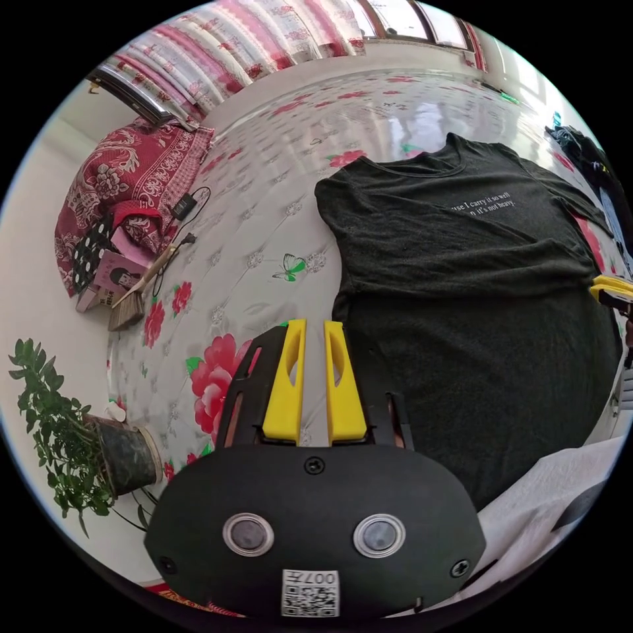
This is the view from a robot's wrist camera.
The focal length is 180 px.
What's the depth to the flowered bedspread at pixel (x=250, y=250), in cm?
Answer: 30.7 cm
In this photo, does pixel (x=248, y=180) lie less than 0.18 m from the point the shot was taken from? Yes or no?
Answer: No
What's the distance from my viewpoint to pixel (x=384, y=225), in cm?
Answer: 22.4 cm
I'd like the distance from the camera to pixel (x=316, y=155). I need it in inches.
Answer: 13.3 in
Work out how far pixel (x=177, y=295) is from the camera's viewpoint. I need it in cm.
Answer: 37.0 cm
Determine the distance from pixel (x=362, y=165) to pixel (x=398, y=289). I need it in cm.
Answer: 26.7 cm
